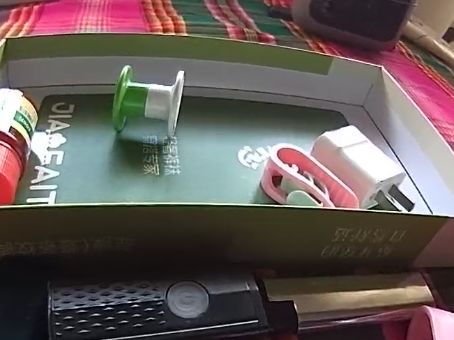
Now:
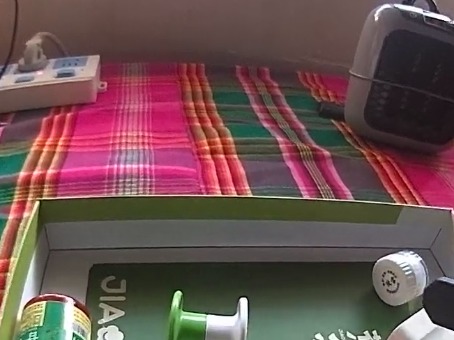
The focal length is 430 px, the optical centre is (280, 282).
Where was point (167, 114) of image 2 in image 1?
[126, 7]
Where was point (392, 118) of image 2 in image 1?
[336, 14]
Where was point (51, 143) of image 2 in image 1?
[18, 25]
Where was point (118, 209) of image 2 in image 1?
[74, 45]
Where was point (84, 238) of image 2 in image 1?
[41, 74]
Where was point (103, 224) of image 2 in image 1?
[59, 60]
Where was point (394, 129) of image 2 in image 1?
[338, 24]
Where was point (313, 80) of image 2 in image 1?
out of view
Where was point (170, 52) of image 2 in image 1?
out of view
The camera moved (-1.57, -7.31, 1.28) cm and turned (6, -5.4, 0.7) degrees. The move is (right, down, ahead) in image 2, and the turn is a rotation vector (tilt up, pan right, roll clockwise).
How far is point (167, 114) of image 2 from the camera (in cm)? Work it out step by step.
Match in image 1: (126, 7)
Lens distortion: too large to triangulate
Depth by eye ≈ 34.8 cm
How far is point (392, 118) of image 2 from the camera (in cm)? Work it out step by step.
Match in image 1: (336, 14)
Lens distortion: too large to triangulate
Depth by eye ≈ 35.9 cm
